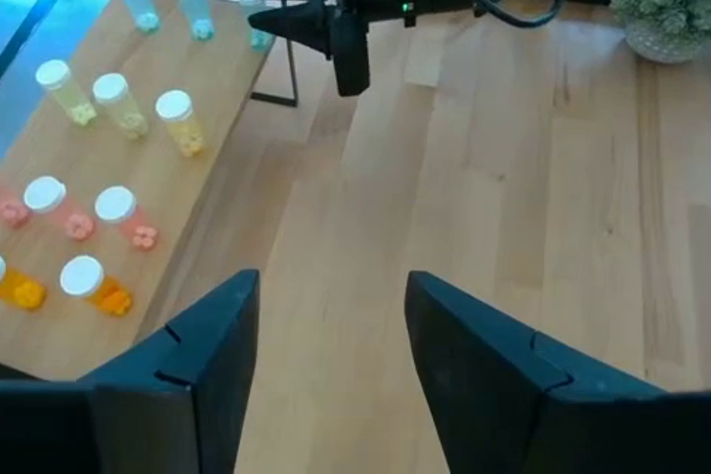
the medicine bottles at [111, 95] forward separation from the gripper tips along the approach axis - 29 centimeters
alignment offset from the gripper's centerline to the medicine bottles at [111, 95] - left by 15 centimeters / up by 2 centimeters
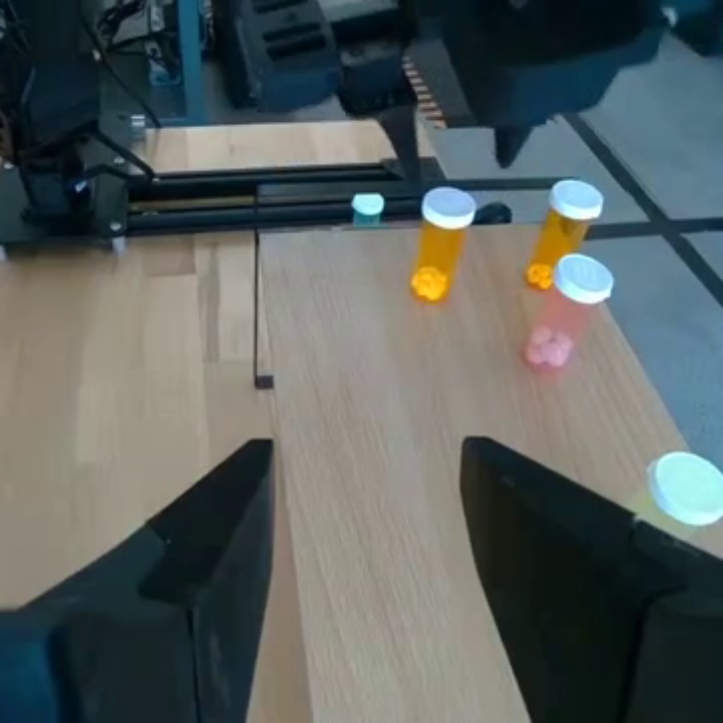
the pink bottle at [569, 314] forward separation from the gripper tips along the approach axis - 19 centimeters
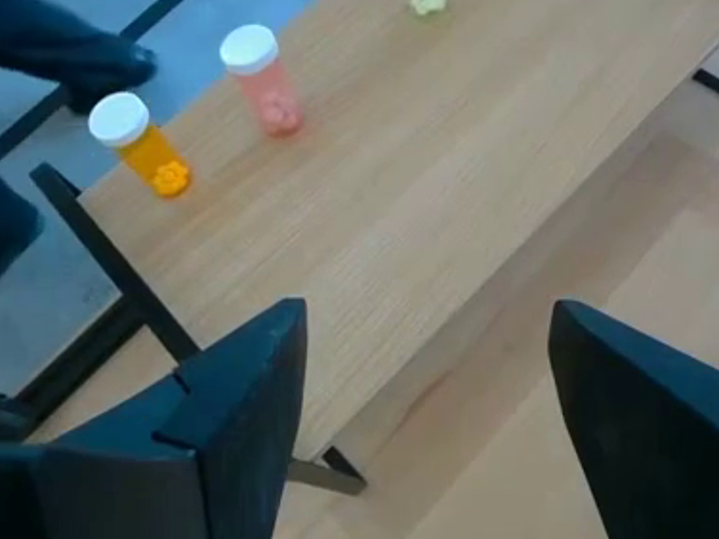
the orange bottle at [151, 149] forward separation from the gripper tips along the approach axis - 20 centimeters
